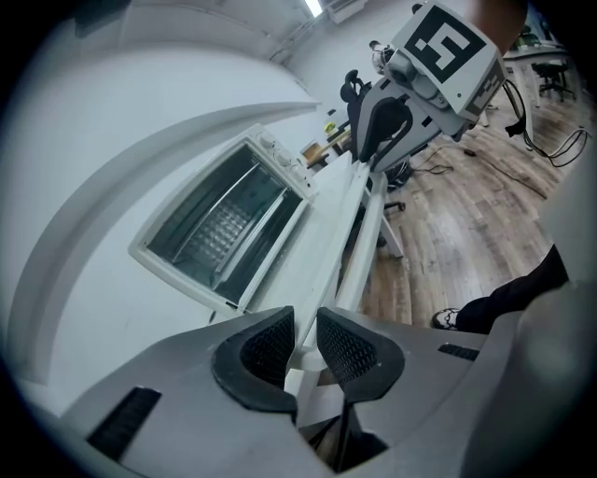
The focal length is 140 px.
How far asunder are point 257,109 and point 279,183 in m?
1.365

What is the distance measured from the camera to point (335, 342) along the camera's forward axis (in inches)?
2.85

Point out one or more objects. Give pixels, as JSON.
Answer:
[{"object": "wire rack", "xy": [219, 229]}]

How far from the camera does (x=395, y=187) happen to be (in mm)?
1303

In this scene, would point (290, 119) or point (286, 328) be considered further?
point (290, 119)

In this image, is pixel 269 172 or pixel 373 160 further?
pixel 269 172

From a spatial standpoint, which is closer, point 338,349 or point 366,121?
point 338,349

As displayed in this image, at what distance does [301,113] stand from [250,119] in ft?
4.998

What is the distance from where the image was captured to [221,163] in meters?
0.269

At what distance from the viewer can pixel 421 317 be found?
558 millimetres

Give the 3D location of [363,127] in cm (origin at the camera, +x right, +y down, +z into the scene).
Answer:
(8.1, -14.7, 15.1)

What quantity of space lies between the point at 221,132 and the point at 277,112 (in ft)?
3.579

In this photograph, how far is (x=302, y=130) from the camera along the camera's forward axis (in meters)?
1.778

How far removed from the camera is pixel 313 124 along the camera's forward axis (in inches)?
87.11

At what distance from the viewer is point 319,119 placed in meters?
2.599

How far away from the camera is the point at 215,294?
0.797ft

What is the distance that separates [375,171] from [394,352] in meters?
0.196

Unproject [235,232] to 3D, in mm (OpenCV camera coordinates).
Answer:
(-252, -20, 504)
